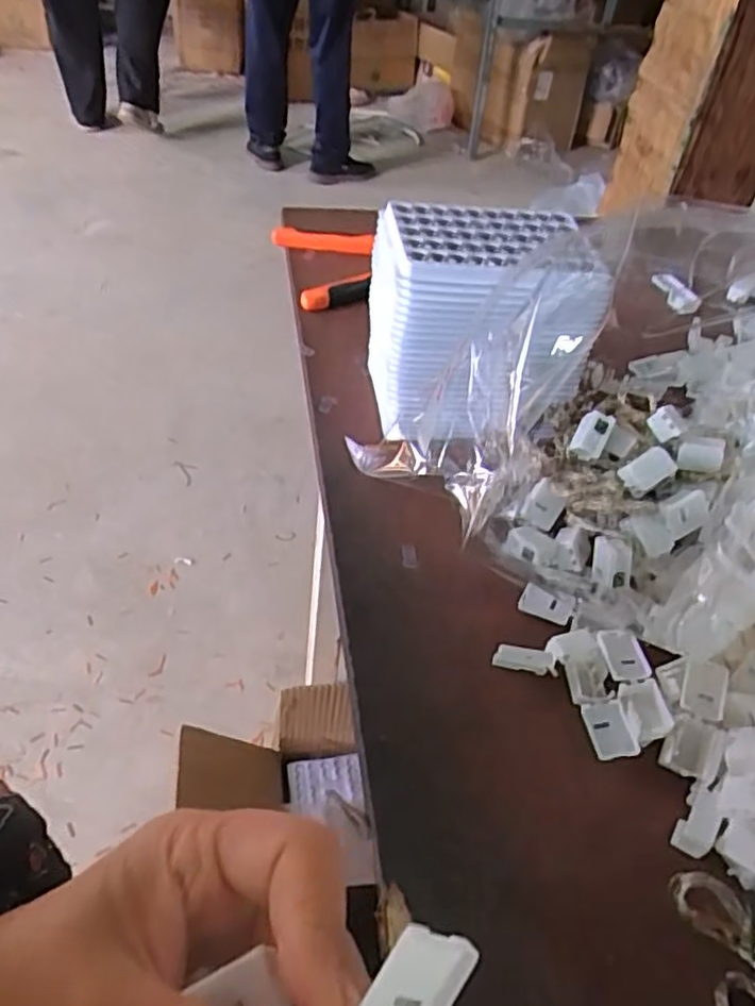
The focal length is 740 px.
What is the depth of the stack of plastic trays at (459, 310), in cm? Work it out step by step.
Endpoints: (367, 299), (609, 299)
Actual size ~ 15.7 cm
Size in pixels = 609 - 367 = 242 px
Distance = focal length * actual size / size in pixels = 740 * 15.7 / 242 = 48.0 cm
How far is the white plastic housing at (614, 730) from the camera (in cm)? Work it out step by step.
Endpoints: (599, 701), (621, 758)
Actual size ~ 2.9 cm
Size in pixels = sqrt((621 - 599)**2 + (758 - 701)**2) = 61 px
Distance = focal length * actual size / size in pixels = 740 * 2.9 / 61 = 35.2 cm
